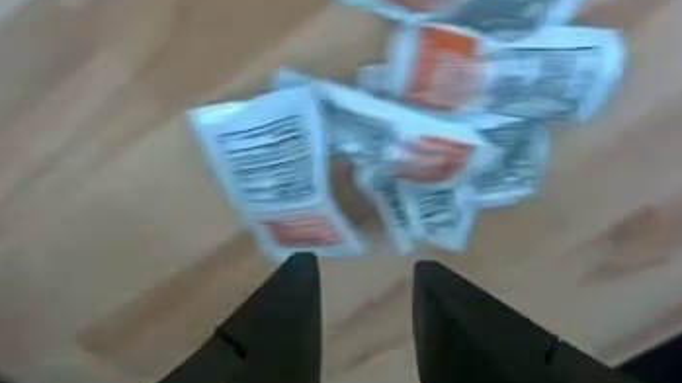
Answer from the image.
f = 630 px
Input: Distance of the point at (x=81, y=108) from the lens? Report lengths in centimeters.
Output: approx. 16.2 cm
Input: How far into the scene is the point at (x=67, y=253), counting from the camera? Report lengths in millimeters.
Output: approx. 190 mm
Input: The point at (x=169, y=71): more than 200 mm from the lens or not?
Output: no
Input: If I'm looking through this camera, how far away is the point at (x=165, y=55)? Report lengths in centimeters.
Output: approx. 15.8 cm
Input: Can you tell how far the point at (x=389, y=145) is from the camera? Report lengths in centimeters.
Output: approx. 17.3 cm
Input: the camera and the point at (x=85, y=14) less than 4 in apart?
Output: no
